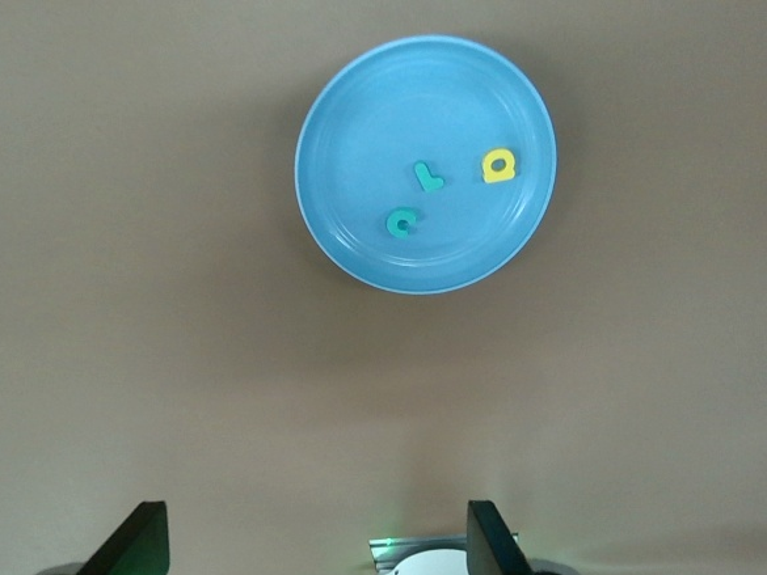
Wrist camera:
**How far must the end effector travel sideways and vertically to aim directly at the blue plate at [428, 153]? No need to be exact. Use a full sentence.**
To line the gripper up with the blue plate at [428, 153], it should move 7cm right and 17cm up.

